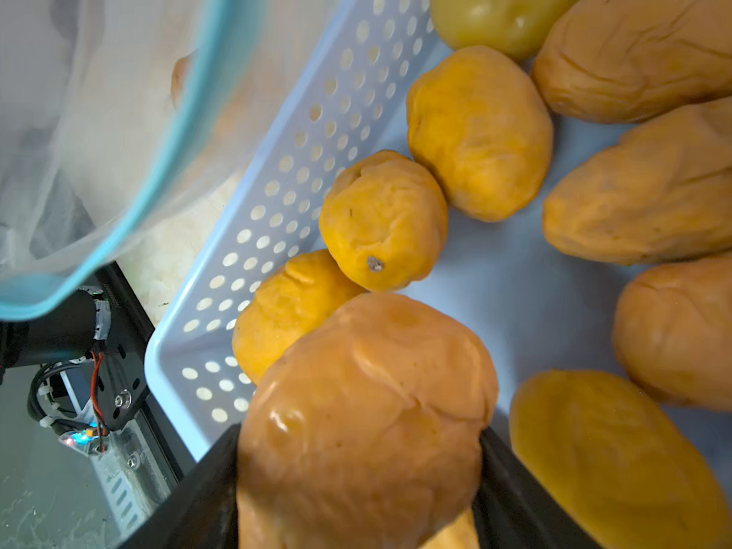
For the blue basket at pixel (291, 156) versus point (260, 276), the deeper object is point (260, 276).
